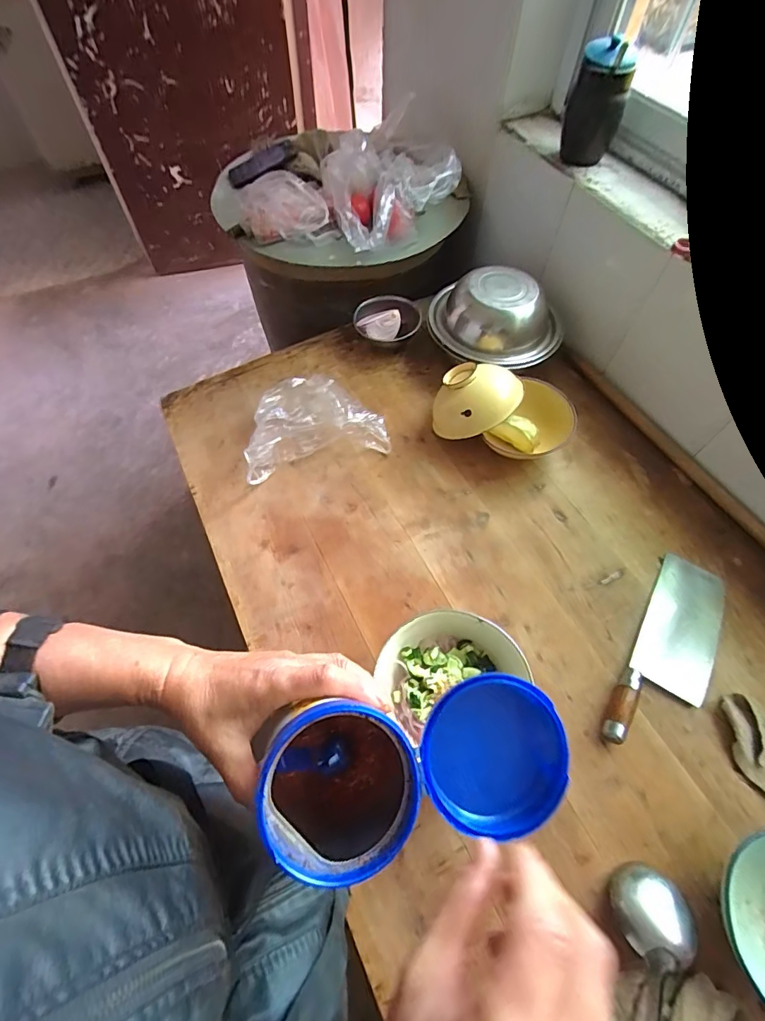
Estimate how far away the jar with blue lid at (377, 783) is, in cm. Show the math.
Edge pixels: (255, 807), (570, 753)
Physical span ≈ 23.2 cm
Apparent span = sqrt((570 - 255)^2 + (807 - 753)^2) = 320 px
Focal length ≈ 450 px
Distance from the camera = focal length * physical span / apparent span = 450 * 23.2 / 320 = 32.6 cm
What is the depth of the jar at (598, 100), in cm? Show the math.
Edge pixels: (615, 34), (576, 168)
Physical span ≈ 25.8 cm
Apparent span = sqrt((615 - 576)^2 + (168 - 34)^2) = 140 px
Distance from the camera = focal length * physical span / apparent span = 450 * 25.8 / 140 = 82.9 cm
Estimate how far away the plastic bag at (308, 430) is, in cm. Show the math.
Edge pixels: (243, 452), (384, 419)
Physical span ≈ 28.2 cm
Apparent span = sqrt((384 - 243)^2 + (452 - 419)^2) = 145 px
Distance from the camera = focal length * physical span / apparent span = 450 * 28.2 / 145 = 87.5 cm
